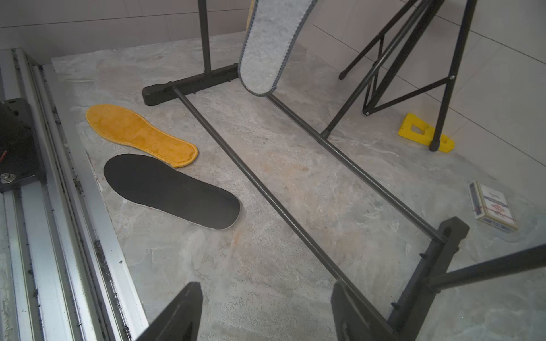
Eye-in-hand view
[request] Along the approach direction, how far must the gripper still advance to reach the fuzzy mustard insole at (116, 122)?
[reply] 12.6 inches
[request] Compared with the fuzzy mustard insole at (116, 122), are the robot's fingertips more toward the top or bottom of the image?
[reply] Bottom
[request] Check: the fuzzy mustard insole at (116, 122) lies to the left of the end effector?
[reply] Yes
